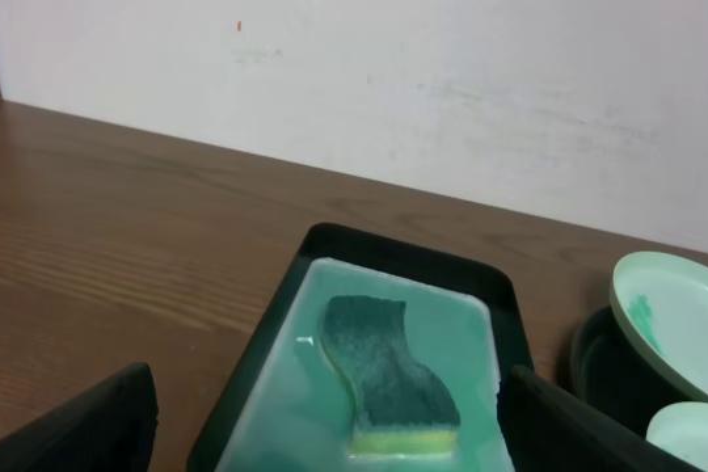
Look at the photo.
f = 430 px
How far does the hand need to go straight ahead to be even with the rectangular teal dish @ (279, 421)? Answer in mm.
To be level with the rectangular teal dish @ (279, 421), the gripper must still advance 110 mm.
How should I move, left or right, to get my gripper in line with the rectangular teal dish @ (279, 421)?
Aligning the TCP with the rectangular teal dish @ (279, 421) requires a shift to the left.
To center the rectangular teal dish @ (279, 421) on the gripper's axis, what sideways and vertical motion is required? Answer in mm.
To center the rectangular teal dish @ (279, 421) on the tool axis, the gripper moves 29 mm to the left and 141 mm down.
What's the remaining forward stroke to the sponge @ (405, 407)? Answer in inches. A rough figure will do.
For the fingertips to be even with the sponge @ (405, 407), the arm must advance 5 in.
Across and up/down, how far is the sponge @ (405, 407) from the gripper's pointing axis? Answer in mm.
To center the sponge @ (405, 407) on the tool axis, the gripper moves 50 mm to the right and 144 mm down.
